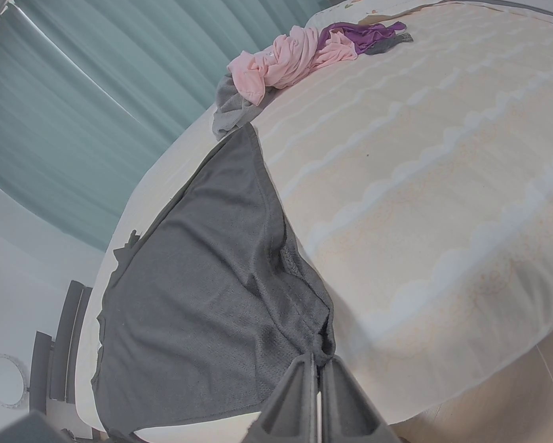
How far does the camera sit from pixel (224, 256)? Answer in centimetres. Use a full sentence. Pixel (224, 256) has a depth from the camera of 19.9 cm.
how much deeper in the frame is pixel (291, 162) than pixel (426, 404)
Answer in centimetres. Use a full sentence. Pixel (291, 162) is farther from the camera than pixel (426, 404) by 17.2 cm.
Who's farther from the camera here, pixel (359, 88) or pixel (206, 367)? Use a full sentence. In terms of distance to the camera, between pixel (359, 88) and pixel (206, 367) the larger belongs to pixel (359, 88).
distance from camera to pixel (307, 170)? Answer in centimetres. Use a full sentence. Pixel (307, 170) sits 20.7 cm from the camera.
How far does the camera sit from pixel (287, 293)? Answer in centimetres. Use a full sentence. From the lens, pixel (287, 293) is about 13.3 cm away.
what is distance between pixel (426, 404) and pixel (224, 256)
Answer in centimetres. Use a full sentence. A string stretched from pixel (426, 404) to pixel (224, 256) would measure 19.6 cm.
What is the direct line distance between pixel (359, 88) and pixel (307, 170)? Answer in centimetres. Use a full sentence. The Euclidean distance from pixel (359, 88) to pixel (307, 170) measures 16.7 cm.
